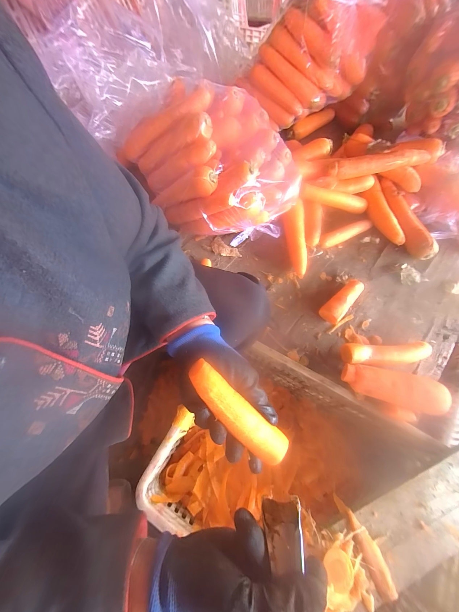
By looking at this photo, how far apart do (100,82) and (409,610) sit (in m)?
1.278

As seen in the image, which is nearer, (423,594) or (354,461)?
(423,594)

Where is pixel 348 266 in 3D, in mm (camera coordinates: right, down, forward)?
(297, -98, 574)

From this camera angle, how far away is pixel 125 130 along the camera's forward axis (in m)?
0.509

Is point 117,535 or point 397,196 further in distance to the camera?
point 397,196

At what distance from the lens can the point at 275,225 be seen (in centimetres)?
56.3

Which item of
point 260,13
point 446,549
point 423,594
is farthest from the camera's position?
point 260,13

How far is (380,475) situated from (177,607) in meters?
0.528

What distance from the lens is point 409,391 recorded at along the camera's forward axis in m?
0.399

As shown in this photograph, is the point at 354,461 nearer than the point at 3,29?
No

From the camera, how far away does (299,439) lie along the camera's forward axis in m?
0.556

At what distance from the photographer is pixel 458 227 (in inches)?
23.30

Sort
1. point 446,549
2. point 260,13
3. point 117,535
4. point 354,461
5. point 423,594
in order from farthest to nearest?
point 260,13, point 354,461, point 423,594, point 446,549, point 117,535

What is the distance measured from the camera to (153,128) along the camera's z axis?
18.99 inches

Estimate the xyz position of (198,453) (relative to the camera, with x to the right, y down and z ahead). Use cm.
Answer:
(-6.6, 31.3, 48.6)

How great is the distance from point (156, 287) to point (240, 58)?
36.31 inches

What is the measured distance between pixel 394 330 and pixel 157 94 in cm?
74.6

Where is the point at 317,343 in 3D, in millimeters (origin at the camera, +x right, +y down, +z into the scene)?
(188, 80, 490)

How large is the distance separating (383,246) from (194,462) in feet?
2.196

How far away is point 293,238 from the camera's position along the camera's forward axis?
1.762 ft

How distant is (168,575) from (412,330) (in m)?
0.573

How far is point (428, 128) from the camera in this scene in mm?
605

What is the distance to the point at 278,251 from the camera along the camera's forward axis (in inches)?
23.21
